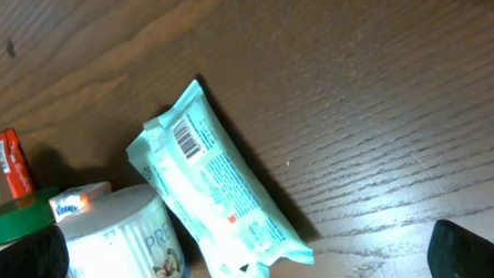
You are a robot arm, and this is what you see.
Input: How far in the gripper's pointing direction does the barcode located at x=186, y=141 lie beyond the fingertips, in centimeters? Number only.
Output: 13.5
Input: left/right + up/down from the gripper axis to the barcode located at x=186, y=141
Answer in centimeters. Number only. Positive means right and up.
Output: (-3.6, -3.6)
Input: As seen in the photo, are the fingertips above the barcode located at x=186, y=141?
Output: no
